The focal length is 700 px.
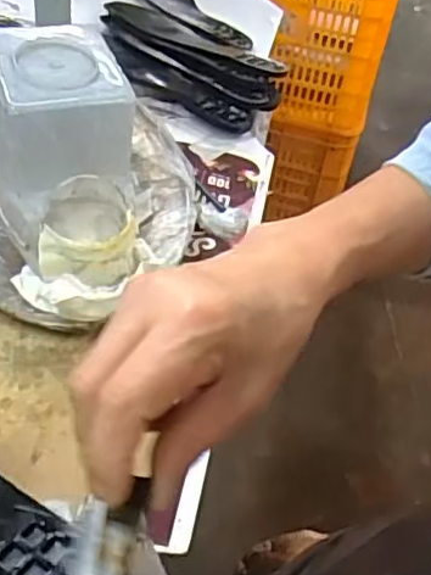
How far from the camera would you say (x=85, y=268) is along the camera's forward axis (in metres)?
0.512

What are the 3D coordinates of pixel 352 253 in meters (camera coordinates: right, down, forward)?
(0.064, -0.016, 0.331)

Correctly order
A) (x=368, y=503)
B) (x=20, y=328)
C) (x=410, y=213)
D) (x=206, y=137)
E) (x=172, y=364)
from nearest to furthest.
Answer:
(x=172, y=364), (x=410, y=213), (x=20, y=328), (x=206, y=137), (x=368, y=503)

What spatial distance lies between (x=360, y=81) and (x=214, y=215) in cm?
94.9

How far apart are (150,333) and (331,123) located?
1337 millimetres

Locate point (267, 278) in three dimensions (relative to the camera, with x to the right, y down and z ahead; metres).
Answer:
(0.022, -0.004, 0.297)

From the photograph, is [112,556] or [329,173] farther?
[329,173]

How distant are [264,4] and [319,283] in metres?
0.821

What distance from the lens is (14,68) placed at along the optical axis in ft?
1.665

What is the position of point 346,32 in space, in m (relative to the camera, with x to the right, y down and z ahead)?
(0.261, -0.508, 1.358)

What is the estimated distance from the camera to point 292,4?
1310 millimetres

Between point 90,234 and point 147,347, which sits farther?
point 90,234

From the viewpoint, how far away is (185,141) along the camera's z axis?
2.380ft

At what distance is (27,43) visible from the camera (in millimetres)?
532

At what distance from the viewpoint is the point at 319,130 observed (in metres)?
1.529

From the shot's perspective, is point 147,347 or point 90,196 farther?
point 90,196

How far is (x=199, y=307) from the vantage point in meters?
0.259

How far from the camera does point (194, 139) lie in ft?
2.379

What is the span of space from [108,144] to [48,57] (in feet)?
0.266

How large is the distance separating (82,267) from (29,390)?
0.094 m

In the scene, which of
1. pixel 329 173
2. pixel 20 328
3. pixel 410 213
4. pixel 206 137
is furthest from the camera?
pixel 329 173

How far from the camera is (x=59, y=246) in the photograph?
19.86 inches

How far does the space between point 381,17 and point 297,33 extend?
166 mm
